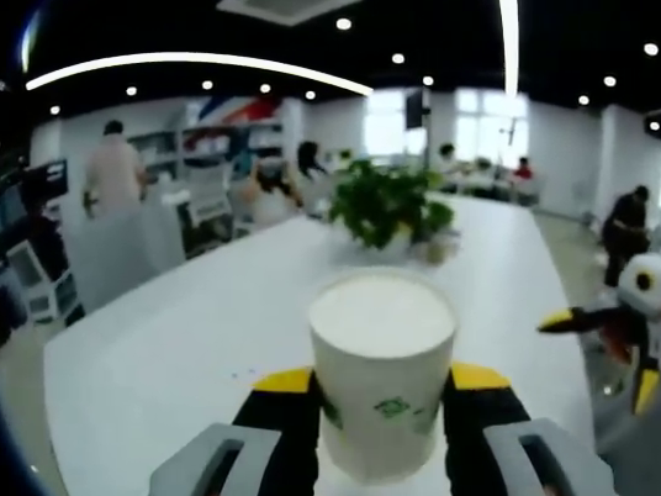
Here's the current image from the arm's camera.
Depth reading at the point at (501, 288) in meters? 0.60 meters
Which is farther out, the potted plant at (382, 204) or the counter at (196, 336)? The potted plant
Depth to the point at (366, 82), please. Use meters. 5.17 meters
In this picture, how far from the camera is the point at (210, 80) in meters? 4.11 meters
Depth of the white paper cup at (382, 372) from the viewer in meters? 0.07 meters
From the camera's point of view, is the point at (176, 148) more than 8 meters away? No
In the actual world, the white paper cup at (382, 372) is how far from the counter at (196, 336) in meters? 0.57 meters
